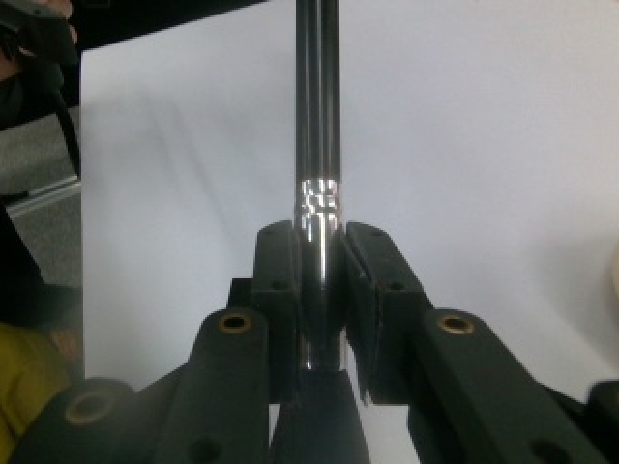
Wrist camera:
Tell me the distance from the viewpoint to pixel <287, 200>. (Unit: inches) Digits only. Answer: 11.5
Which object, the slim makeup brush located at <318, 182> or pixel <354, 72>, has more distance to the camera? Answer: pixel <354, 72>
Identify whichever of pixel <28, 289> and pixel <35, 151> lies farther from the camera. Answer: pixel <35, 151>
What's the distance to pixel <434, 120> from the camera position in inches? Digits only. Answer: 12.9
